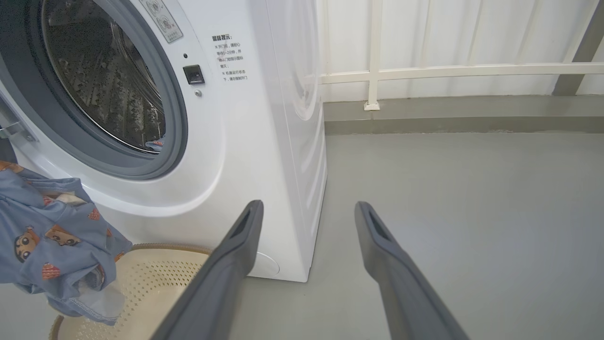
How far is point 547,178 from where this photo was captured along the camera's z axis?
630 mm

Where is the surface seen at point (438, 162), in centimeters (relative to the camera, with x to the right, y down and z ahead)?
(45.6, -1.6, 76.3)

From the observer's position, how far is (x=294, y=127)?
0.35 metres

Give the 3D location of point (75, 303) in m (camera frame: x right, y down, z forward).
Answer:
(-0.291, 0.177, 0.280)

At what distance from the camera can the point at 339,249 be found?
21.63 inches

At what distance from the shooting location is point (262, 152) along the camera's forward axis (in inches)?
11.79

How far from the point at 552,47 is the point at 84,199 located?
141.8cm

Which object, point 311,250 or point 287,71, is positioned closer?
point 287,71

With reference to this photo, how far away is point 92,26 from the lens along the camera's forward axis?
0.46m

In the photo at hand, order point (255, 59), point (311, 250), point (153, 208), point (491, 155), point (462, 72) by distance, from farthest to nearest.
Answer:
point (462, 72) > point (491, 155) > point (311, 250) > point (153, 208) > point (255, 59)

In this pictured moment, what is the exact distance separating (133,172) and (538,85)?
4.699 ft

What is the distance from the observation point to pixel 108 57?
534 mm

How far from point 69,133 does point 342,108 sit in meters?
0.90

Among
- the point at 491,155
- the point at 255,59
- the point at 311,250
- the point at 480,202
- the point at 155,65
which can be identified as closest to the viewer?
the point at 255,59

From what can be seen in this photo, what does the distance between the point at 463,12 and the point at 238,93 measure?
956mm

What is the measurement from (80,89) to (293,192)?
0.48 metres

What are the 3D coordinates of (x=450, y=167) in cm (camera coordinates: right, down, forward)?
(48.0, 0.1, 73.4)

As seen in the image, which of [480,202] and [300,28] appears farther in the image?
[480,202]

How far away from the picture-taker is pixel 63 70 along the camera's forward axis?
1.302 feet

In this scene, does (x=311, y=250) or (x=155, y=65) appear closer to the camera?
(x=155, y=65)

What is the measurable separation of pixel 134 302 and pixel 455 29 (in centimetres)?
127.4

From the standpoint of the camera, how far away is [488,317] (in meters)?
0.39

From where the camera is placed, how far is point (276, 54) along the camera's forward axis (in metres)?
0.28
